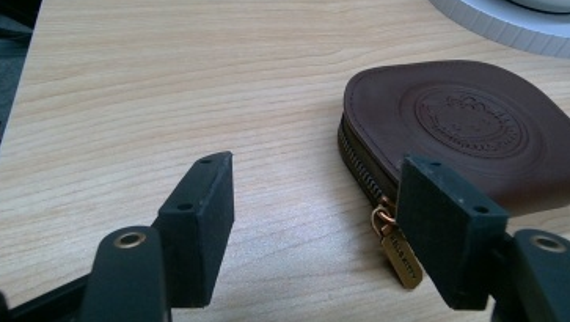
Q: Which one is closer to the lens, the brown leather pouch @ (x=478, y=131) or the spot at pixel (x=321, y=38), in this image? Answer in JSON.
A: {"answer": "brown leather pouch @ (x=478, y=131)"}
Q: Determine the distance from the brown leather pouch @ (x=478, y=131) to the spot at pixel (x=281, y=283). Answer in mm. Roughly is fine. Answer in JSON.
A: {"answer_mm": 105}
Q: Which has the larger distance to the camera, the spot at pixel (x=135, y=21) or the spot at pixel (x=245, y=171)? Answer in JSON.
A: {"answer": "spot at pixel (x=135, y=21)"}
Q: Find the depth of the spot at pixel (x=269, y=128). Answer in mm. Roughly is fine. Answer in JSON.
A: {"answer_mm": 177}
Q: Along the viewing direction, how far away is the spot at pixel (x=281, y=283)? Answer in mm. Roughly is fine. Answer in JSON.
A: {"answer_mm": 129}
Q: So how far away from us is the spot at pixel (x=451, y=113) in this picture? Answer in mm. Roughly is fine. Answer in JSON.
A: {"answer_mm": 153}
